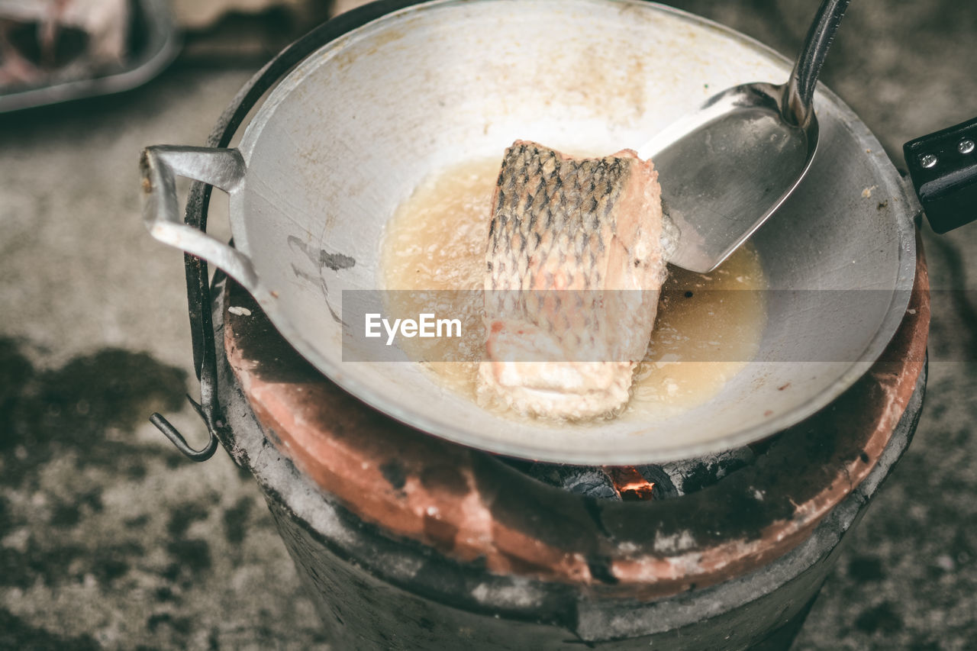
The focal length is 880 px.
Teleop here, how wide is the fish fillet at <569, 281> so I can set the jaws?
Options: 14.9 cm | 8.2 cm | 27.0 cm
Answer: 8.2 cm
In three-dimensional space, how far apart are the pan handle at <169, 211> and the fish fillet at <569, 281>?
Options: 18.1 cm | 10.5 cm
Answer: 18.1 cm
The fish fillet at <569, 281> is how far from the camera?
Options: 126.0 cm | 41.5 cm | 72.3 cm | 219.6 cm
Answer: 41.5 cm
